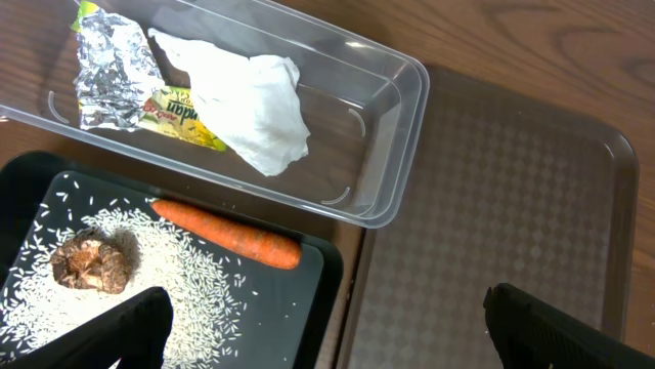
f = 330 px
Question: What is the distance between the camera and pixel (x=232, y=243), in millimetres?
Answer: 284 mm

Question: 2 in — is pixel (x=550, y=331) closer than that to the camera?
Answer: no

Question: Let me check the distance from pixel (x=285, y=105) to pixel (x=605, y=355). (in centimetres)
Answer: 27.2 cm

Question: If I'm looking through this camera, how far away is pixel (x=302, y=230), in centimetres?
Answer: 32.0 cm

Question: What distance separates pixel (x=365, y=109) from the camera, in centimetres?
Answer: 33.9 cm

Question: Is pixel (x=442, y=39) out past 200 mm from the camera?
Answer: yes

